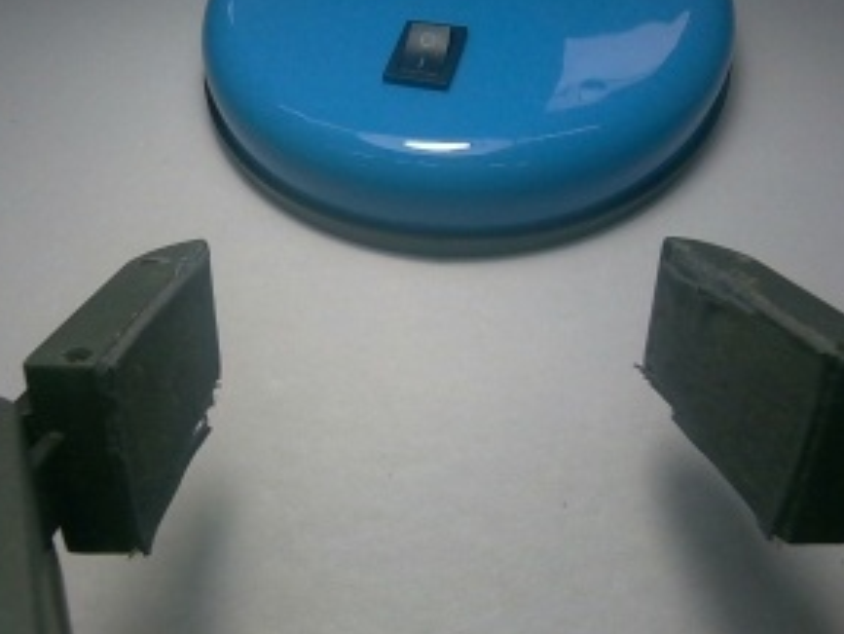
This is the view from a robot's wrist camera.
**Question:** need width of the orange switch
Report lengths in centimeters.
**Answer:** Orange switch not visible.

